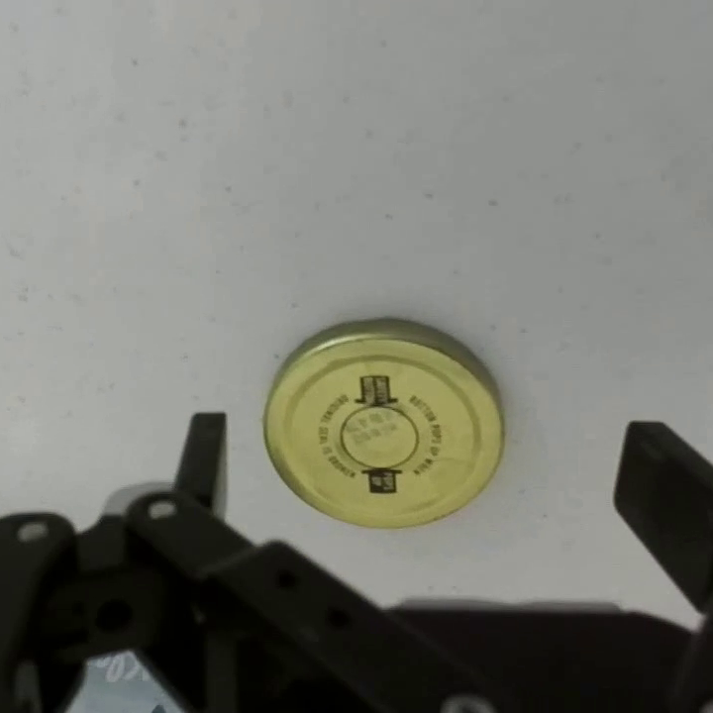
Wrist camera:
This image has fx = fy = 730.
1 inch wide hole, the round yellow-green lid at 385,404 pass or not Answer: nope
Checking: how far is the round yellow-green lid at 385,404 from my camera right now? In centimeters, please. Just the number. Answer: 19.7
